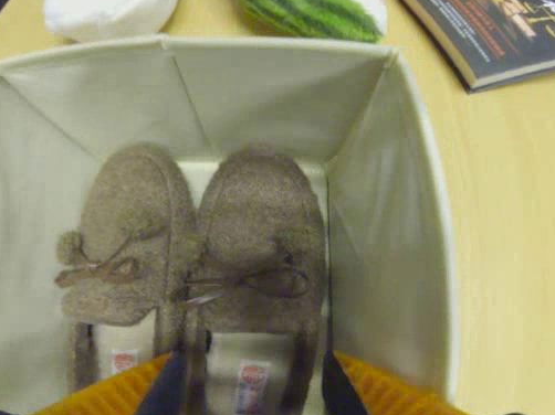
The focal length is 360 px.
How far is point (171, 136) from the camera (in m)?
0.215
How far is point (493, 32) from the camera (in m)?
0.282
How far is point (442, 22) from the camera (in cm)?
29.9
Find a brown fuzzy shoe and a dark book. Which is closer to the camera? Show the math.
Brown fuzzy shoe: at (254, 286), depth ≈ 18.4 cm
Dark book: at (515, 27), depth ≈ 27.4 cm
Comparison: 18.4 < 27.4
Answer: brown fuzzy shoe
